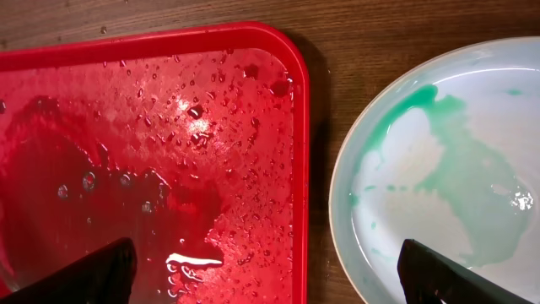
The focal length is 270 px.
How far are the gripper fingertips from the plate seen at (x=435, y=178)?
around 13.9 cm
